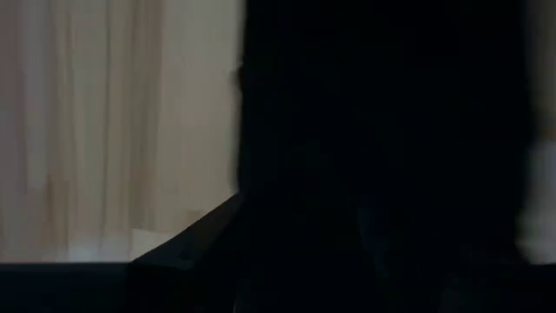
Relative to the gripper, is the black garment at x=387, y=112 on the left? Nope.
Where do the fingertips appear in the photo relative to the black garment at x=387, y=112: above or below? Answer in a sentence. In the photo, the fingertips are below the black garment at x=387, y=112.
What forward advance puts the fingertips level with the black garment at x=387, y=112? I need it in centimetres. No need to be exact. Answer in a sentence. Depth-wise, along the approach, the black garment at x=387, y=112 lies in front of the fingers by 7 cm.
